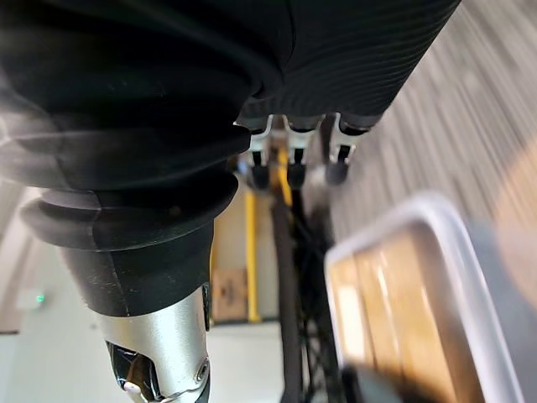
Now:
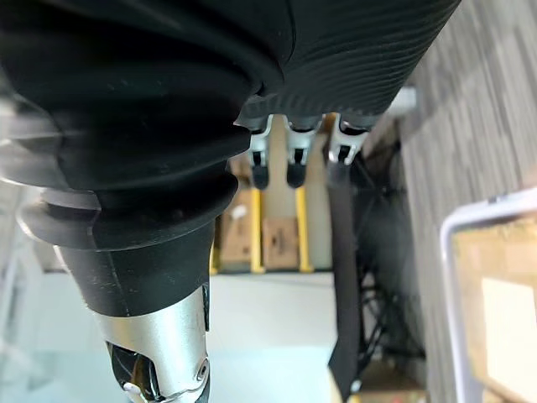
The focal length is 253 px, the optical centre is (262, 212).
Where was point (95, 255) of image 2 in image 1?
on the gripper
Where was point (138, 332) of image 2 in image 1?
on the gripper
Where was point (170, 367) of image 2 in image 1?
on the gripper
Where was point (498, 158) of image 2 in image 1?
[383, 218]
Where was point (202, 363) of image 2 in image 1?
on the gripper
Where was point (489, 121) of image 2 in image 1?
[376, 192]
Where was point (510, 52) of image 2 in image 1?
[384, 147]
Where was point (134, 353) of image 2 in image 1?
on the gripper
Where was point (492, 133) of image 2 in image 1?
[378, 201]
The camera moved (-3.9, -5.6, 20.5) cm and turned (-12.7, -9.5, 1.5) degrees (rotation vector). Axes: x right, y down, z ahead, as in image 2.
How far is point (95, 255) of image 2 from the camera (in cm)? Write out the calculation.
Match in image 1: it moves with the camera, so can't triangulate
Estimated depth ≈ 6.2 cm
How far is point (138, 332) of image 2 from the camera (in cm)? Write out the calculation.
Match in image 1: it moves with the camera, so can't triangulate
Estimated depth ≈ 7.7 cm
